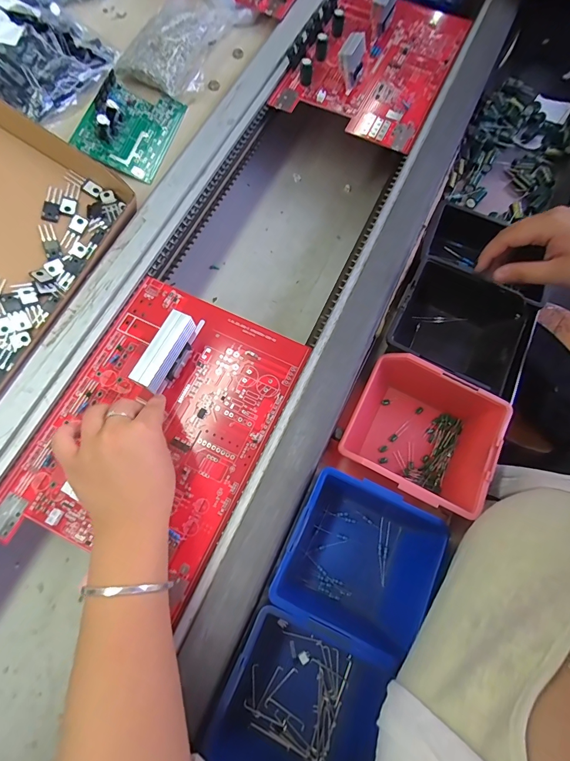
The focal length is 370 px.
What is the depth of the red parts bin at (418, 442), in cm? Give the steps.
Opposite edges: (358, 400), (495, 469)
Actual span: about 15.4 cm
Span in the image = sqrt((495 - 358)^2 + (469 - 400)^2) = 153 px
Depth = focal length * actual span / span in the image = 370 * 15.4 / 153 = 37.2 cm
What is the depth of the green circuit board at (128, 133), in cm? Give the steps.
Opposite edges: (89, 107), (170, 147)
Actual span: about 10.9 cm
Span in the image = sqrt((170 - 89)^2 + (147 - 107)^2) = 90 px
Depth = focal length * actual span / span in the image = 370 * 10.9 / 90 = 44.8 cm
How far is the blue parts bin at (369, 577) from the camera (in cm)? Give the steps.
Opposite edges: (292, 529), (431, 595)
Actual span: about 13.8 cm
Span in the image = sqrt((431 - 292)^2 + (595 - 529)^2) = 154 px
Depth = focal length * actual span / span in the image = 370 * 13.8 / 154 = 33.2 cm
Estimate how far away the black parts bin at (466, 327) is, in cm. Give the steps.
Opposite edges: (404, 301), (518, 349)
Actual span: about 13.7 cm
Span in the image = sqrt((518 - 404)^2 + (349 - 301)^2) = 124 px
Depth = focal length * actual span / span in the image = 370 * 13.7 / 124 = 40.9 cm
